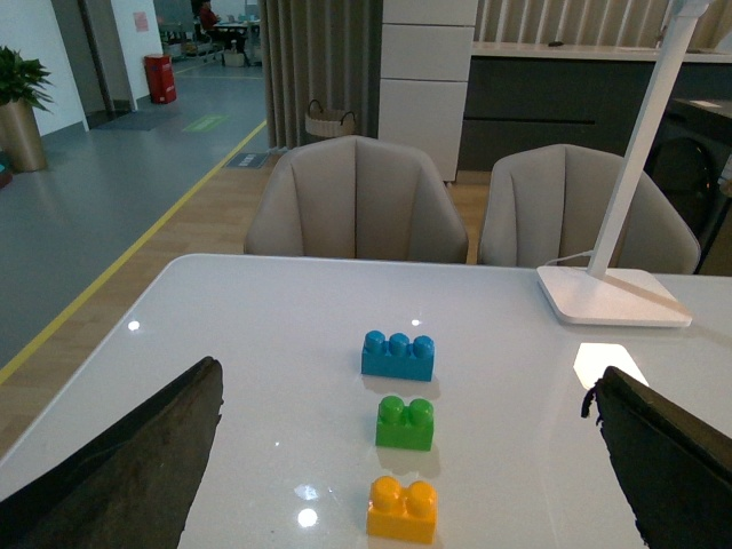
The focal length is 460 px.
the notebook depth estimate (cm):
no notebook in this image
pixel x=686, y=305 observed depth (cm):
79.4
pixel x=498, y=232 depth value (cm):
93.7
